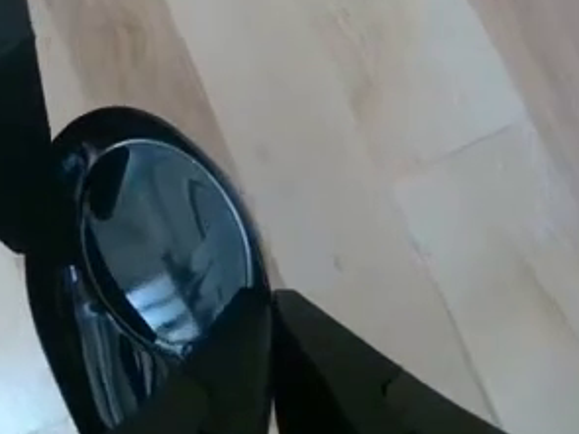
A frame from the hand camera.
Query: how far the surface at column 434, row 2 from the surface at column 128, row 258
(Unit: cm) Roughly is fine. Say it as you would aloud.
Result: Thirteen centimetres.
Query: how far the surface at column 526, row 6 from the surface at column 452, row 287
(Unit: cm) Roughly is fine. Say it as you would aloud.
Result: Eight centimetres.
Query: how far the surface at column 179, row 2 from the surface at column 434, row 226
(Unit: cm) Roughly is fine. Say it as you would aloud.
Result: Twelve centimetres.
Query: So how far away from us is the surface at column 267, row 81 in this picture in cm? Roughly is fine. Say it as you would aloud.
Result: Twenty-two centimetres.
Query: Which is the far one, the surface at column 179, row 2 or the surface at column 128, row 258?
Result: The surface at column 179, row 2.
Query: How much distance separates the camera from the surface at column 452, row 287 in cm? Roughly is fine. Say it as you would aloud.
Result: Nineteen centimetres.
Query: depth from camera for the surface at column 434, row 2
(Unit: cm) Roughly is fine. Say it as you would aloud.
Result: Twenty centimetres.
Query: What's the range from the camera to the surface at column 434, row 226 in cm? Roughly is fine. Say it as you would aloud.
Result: Nineteen centimetres.
